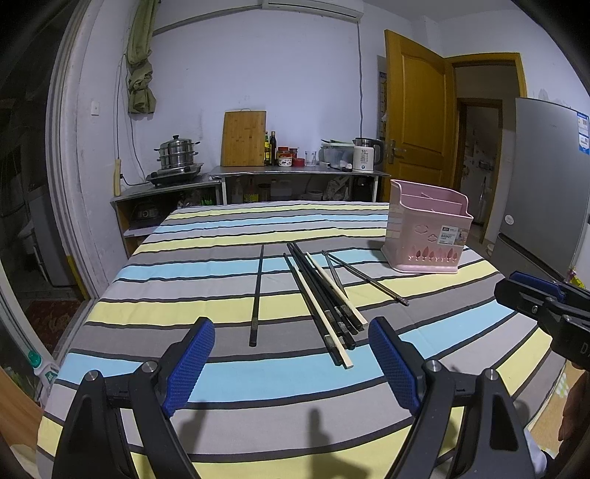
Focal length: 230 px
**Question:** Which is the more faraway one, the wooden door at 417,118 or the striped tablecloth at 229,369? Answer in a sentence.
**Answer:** I'd go with the wooden door.

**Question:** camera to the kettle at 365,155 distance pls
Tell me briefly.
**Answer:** 1315 mm, roughly.

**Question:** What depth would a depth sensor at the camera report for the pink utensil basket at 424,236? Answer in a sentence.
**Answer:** The pink utensil basket at 424,236 sits about 322 mm away.

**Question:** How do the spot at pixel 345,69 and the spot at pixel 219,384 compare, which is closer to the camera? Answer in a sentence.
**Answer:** The spot at pixel 219,384 is the nearer one.

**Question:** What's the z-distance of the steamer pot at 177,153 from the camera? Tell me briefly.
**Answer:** 1184 mm from the camera.

